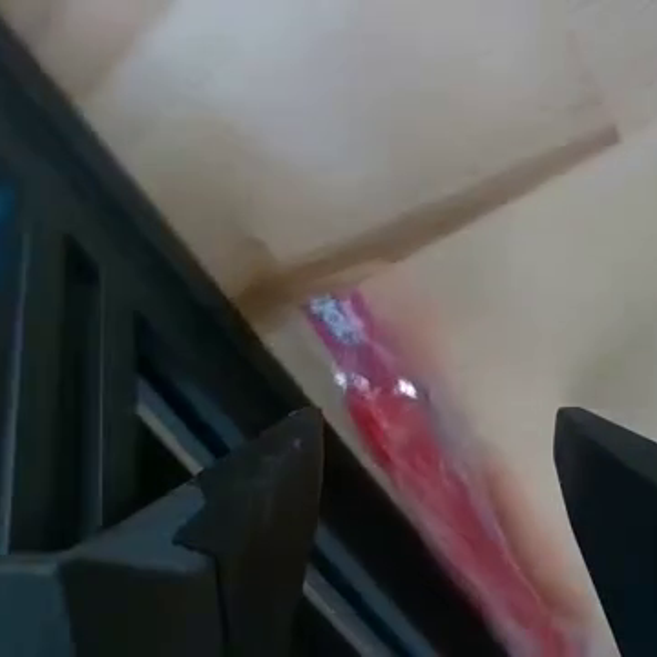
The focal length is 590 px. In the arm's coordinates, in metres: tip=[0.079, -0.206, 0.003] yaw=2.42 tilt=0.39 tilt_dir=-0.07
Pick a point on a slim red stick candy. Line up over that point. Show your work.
Slim red stick candy: pixel (418, 448)
Where the gripper would land: (470, 376)
Error right in the image: about -0.011 m
Error up in the image: about -0.023 m
Image right, in the arm's axes = (cos(yaw), sin(yaw)) = (cos(2.42), sin(2.42)) = (-0.751, 0.661)
Image up, in the arm's axes = (-sin(yaw), cos(yaw)) = (-0.661, -0.751)
Move = error right * image right + error up * image up = -0.011 * (-0.751, 0.661) + (-0.023) * (-0.661, -0.751) = (0.023, 0.010) m
Target = tip + move = (0.079, -0.206) + (0.023, 0.010) = (0.102, -0.196) m
Distance to move = sqrt(0.023^2 + 0.010^2) = 0.025 m
Lined up to begin with (within 0.02 m)? 0.025 >= 0.02, so no
